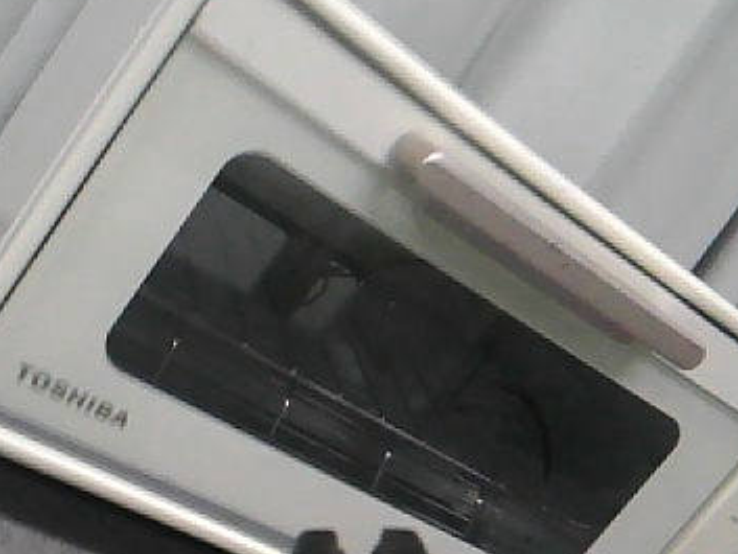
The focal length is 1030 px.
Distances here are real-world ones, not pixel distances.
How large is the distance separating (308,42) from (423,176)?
55mm

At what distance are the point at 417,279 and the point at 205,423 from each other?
9.2cm

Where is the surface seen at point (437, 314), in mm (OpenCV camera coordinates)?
(25, 14, 376)

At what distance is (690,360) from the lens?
379 millimetres

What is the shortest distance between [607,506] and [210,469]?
0.553 feet

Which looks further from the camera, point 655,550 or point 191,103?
point 655,550

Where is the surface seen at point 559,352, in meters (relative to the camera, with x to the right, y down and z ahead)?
(0.072, 0.029, 0.390)

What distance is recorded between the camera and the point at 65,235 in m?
0.329

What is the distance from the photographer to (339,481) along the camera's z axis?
1.293 ft

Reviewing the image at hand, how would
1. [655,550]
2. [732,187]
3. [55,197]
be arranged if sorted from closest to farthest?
1. [55,197]
2. [655,550]
3. [732,187]

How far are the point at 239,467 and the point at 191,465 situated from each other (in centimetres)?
1.8

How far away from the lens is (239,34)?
31.5 cm

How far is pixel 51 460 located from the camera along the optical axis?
351 millimetres

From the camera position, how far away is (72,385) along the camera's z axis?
1.146ft

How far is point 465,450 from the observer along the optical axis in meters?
0.404

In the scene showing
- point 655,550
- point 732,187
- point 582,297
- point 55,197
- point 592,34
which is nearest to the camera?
point 55,197

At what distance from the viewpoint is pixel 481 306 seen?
0.375 metres

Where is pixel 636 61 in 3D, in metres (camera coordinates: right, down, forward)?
(0.157, -0.126, 0.613)

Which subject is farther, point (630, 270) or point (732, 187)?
point (732, 187)

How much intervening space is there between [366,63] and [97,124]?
0.282ft

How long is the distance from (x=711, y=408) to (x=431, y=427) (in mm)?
115

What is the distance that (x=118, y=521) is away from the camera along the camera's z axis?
1.357 ft

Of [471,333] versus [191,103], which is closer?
[191,103]
